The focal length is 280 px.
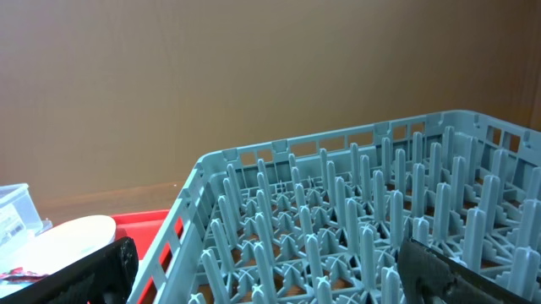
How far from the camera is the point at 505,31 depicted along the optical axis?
1.733ft

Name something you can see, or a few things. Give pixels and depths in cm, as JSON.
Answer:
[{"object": "rack", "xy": [338, 219], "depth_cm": 38.3}]

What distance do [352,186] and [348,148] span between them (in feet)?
0.248

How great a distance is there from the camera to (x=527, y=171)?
379mm

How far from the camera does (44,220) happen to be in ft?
1.843

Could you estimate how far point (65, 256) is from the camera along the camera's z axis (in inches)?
17.88

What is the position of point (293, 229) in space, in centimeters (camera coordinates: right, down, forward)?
(3.8, 11.5, 40.3)

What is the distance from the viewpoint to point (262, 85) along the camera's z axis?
0.581 metres

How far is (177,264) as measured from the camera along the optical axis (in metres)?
0.311

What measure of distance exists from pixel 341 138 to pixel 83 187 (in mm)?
640

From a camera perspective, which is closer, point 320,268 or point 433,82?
point 320,268

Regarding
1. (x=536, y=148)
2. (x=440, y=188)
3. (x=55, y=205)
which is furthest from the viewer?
(x=55, y=205)

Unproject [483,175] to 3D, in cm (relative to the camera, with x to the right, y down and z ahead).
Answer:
(34.4, 3.8, 43.3)

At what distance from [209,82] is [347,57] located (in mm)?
290

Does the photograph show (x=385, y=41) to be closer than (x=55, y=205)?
Yes

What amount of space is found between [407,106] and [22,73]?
84.0 cm

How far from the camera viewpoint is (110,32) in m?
0.558

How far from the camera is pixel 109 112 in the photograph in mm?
617
